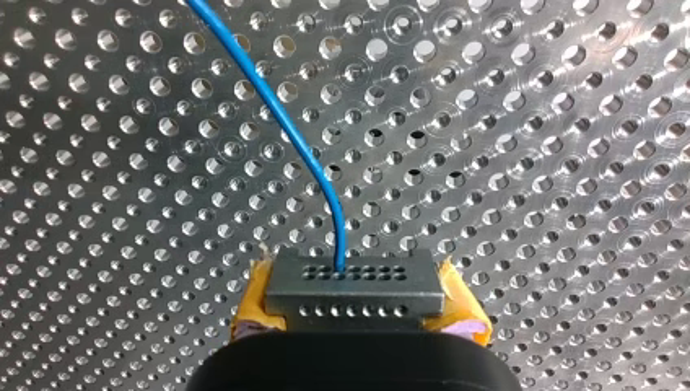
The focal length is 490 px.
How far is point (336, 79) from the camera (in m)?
0.217
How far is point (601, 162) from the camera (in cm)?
22.5
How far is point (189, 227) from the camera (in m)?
0.275
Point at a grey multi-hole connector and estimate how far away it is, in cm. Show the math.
Position in the image: (376, 297)
Opposite edges: (267, 289), (441, 289)
Size in the image = 441 - 267 = 174 px
Physical size ~ 4.0 cm
Depth = focal length * physical size / size in the image = 490 * 4.0 / 174 = 11.3 cm
